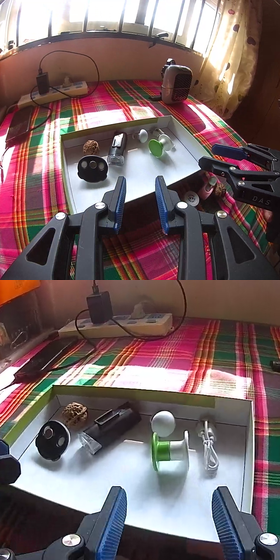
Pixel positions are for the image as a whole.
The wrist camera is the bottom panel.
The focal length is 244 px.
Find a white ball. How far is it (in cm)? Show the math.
Position in the image: (162, 422)
Edges: (150, 423), (175, 423)
Apparent span = 175 - 150 = 25 px
Actual span ≈ 2.4 cm
Depth = focal length * actual span / apparent span = 244 * 2.4 / 25 = 23.4 cm
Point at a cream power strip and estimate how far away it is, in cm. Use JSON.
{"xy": [123, 320], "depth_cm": 47.7}
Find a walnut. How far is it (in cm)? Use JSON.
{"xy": [74, 413], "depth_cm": 25.4}
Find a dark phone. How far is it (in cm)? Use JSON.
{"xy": [50, 357], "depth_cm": 40.5}
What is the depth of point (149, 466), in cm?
22.4
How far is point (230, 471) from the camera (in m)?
0.212
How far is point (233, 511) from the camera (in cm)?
9.6
